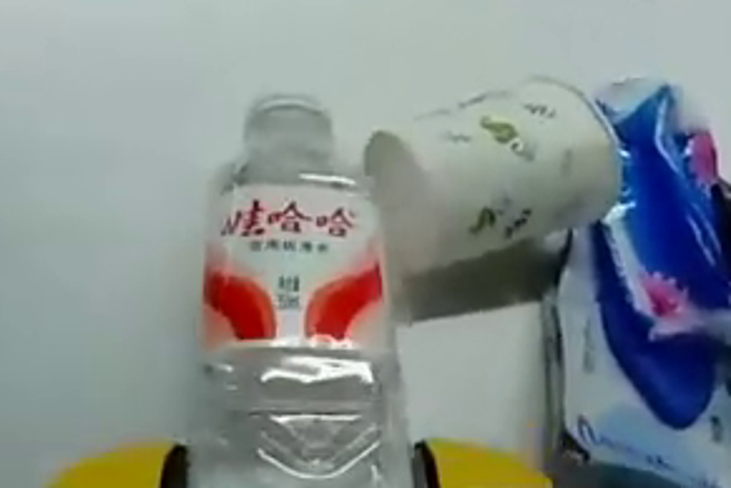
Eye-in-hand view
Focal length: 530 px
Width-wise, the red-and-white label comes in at 5 centimeters.
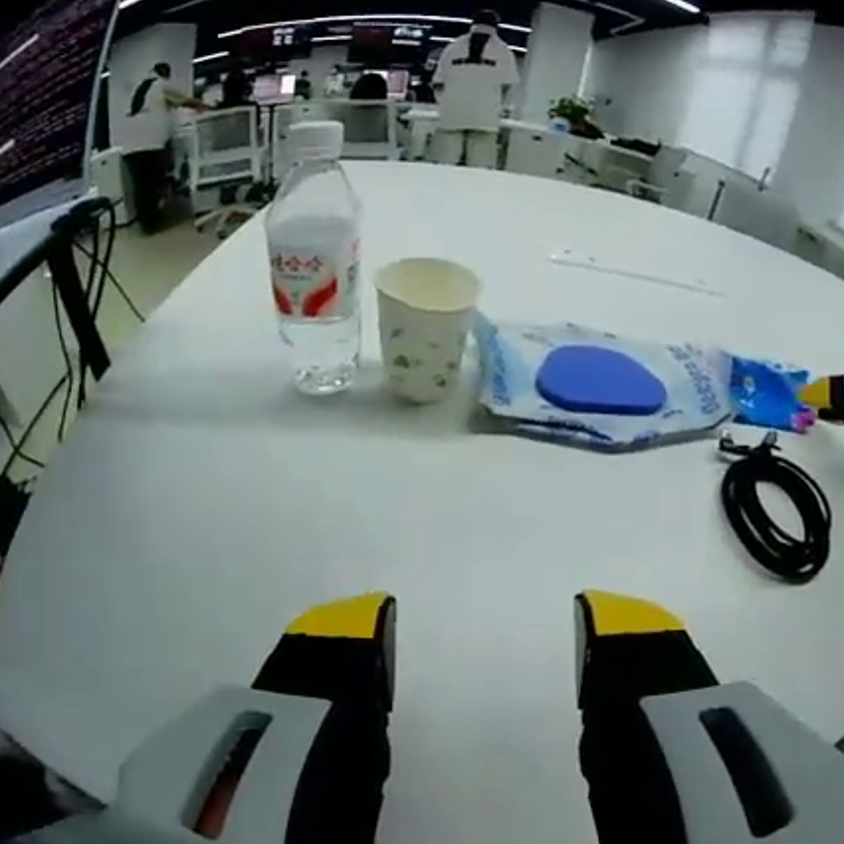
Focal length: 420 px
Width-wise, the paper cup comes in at 5 centimeters.
